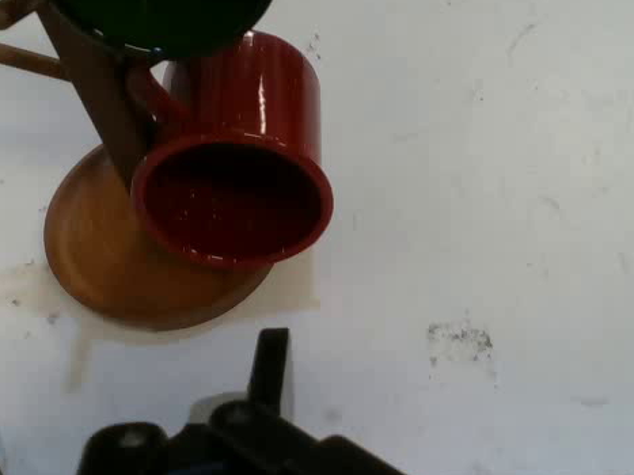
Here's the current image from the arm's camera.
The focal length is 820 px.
| sensor-to-surface at (402, 333) distance | 45 centimetres |
| the surface at (19, 113) depth from viewpoint | 58 centimetres |
| distance from camera to the surface at (376, 255) | 48 centimetres |
